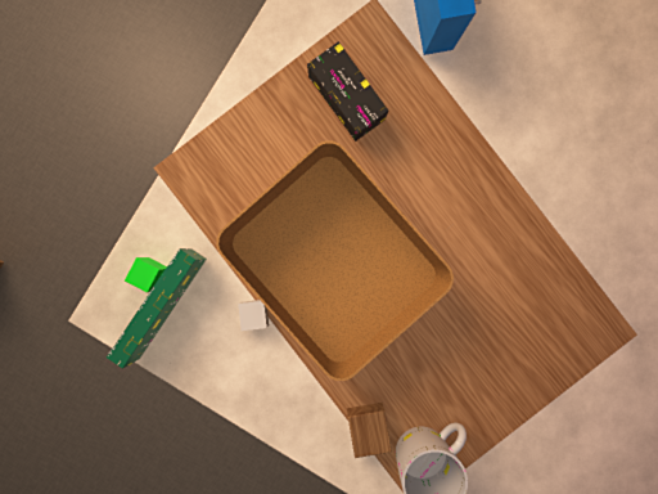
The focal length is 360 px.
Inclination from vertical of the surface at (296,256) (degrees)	90
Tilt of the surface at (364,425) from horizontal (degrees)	0
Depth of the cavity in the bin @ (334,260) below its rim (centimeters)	6.3
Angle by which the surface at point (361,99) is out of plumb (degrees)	90
